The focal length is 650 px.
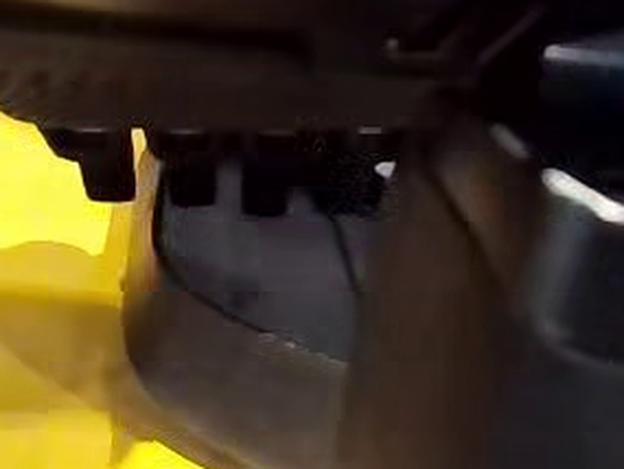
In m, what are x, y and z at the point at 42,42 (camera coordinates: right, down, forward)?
(-0.023, -0.016, 0.054)

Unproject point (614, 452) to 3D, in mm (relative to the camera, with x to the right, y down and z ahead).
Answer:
(20, 15, 46)

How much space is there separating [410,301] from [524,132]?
16 mm

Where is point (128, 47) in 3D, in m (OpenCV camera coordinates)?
(-0.015, -0.015, 0.054)

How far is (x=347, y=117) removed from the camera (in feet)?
0.215

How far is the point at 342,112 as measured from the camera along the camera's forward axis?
0.065m

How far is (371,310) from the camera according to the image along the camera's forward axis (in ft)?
0.211

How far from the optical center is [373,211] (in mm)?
152

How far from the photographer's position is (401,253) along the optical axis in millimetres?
60

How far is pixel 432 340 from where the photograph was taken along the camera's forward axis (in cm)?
5.4

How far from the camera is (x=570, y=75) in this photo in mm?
52

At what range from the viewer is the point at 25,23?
0.052m

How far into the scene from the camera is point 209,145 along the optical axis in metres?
0.128
